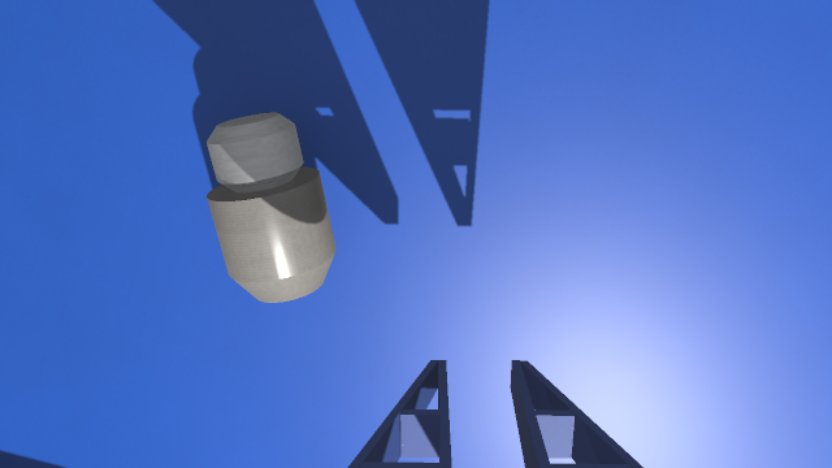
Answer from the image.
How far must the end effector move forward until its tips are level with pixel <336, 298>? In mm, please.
33 millimeters.
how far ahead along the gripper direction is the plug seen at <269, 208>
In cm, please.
0.8 centimeters.
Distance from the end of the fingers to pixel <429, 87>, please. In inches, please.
2.5 inches.
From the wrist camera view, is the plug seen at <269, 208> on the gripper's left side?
Yes.
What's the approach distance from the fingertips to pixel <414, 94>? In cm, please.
3.1 centimeters.
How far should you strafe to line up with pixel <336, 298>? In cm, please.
3.4 centimeters to the left.
